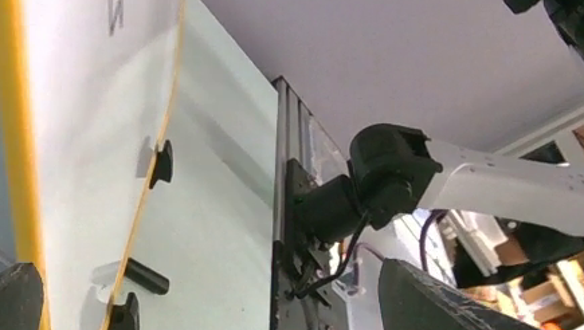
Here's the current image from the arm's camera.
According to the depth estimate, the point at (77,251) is 19.8 centimetres from the camera.
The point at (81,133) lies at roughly 18.1 centimetres from the camera.
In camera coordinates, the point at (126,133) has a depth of 27.2 centimetres.
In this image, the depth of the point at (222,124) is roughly 61.0 centimetres.
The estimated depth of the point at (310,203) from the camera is 61.9 centimetres.
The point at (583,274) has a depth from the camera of 419.2 centimetres.
